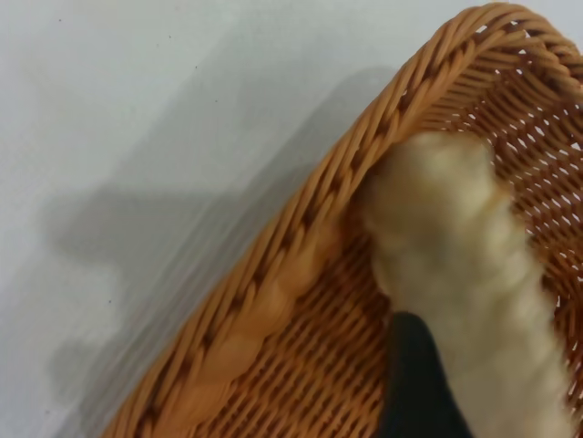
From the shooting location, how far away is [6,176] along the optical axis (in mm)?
251

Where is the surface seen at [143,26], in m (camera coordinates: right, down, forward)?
(-0.074, -0.095, 0.269)

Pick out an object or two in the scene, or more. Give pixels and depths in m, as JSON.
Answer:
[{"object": "bread", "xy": [465, 275], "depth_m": 0.222}]

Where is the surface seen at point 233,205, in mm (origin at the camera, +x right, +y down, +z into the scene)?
(-31, -10, 272)

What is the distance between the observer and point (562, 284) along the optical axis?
30.5 centimetres

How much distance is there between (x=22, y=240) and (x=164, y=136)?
7.8 centimetres

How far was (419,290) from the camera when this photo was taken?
22.9 centimetres

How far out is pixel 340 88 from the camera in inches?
11.37

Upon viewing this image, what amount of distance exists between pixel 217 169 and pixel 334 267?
0.075 meters

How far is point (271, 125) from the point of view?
0.279 meters

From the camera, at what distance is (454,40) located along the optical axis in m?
0.202

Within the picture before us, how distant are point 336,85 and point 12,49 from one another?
153mm

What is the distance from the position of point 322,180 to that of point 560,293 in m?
0.181

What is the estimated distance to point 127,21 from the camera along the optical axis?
0.880 feet

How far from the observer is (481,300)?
22.1 centimetres
